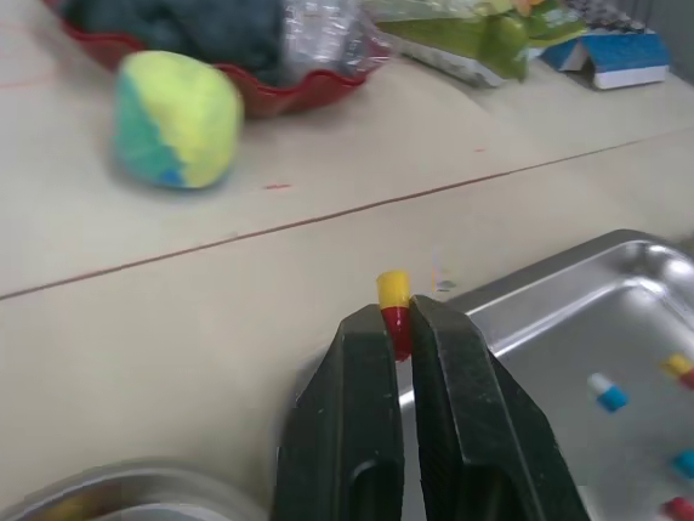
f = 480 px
Prompt: What's the range from the camera to the surface at (323, 182)? A rough figure will do.
Response: 302 millimeters

Prompt: What's the range from the camera to the red-yellow capsule at (393, 300)? A rough figure will do.
Response: 98 millimeters

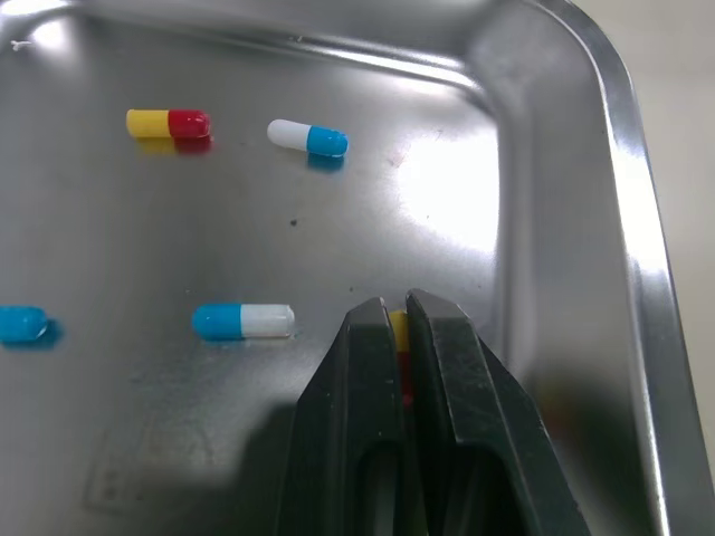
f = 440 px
Prompt: What's the range from the camera to the surface at (400, 479)? A rough figure will do.
Response: 59 millimeters

Prompt: What's the range from the camera to the surface at (77, 172)? A rough figure will do.
Response: 115 millimeters

